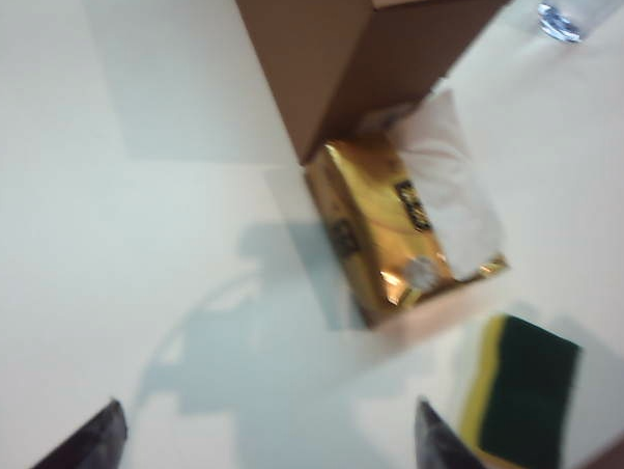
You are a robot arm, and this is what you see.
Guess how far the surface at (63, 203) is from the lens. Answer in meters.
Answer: 0.329 m
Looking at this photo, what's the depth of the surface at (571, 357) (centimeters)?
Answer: 36.4 cm
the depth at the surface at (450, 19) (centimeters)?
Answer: 25.5 cm
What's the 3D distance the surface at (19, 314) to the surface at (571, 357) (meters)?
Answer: 0.393 m
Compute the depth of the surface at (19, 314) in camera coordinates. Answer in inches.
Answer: 11.9 in
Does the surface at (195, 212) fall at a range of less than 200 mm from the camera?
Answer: no
